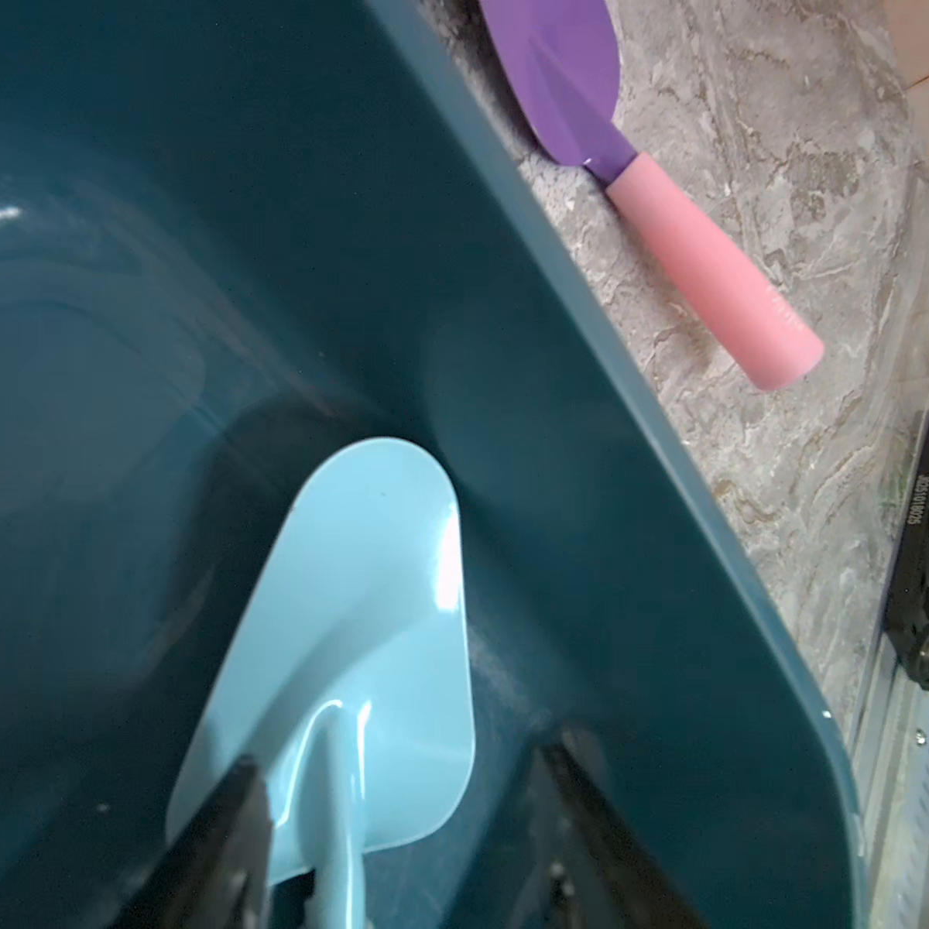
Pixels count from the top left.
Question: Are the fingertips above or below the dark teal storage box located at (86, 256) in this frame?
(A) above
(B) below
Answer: (B)

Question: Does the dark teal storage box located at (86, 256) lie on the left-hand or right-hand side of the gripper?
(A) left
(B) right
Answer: (A)

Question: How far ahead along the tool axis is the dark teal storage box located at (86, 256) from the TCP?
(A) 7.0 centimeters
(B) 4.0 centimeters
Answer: (B)

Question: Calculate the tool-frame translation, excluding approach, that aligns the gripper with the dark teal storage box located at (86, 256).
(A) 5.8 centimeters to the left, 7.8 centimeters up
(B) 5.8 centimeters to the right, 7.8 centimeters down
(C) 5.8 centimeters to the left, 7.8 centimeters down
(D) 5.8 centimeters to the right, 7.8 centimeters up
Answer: (A)

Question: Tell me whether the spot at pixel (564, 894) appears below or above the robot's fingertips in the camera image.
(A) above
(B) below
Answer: (B)

